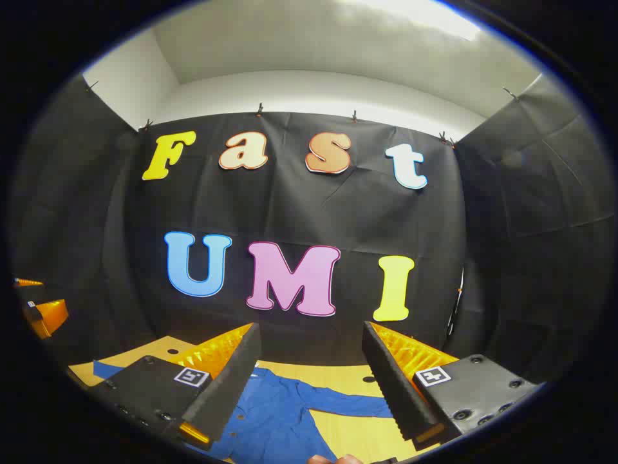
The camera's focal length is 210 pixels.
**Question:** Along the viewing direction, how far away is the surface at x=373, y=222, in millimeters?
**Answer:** 838 mm

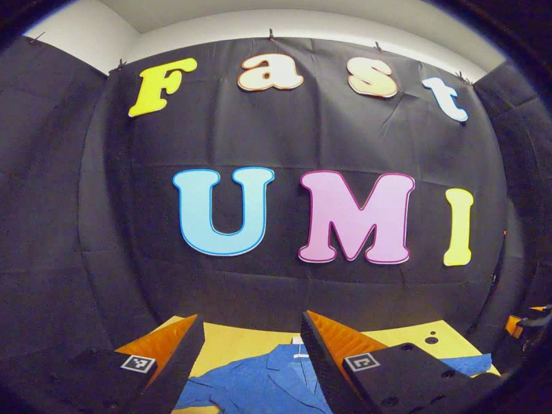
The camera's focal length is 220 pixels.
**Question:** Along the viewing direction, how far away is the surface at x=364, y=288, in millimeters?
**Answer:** 629 mm

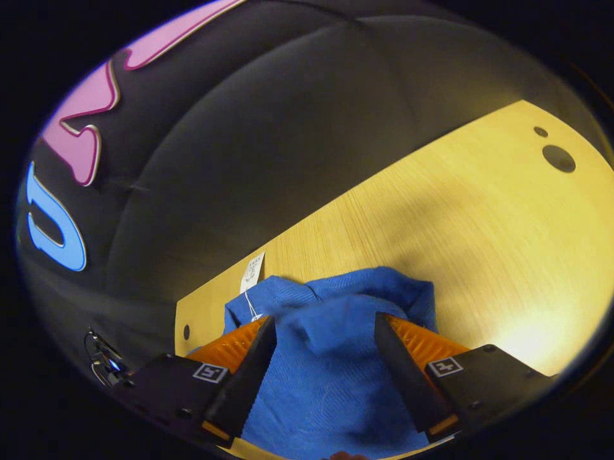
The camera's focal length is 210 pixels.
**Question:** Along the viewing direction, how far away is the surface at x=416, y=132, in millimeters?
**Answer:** 224 mm

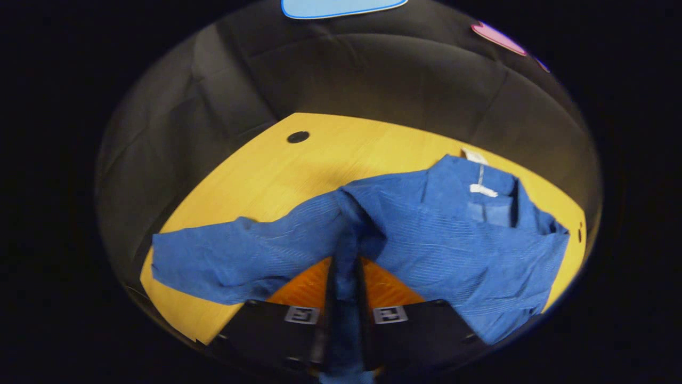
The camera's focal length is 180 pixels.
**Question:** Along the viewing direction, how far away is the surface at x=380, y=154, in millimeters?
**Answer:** 288 mm

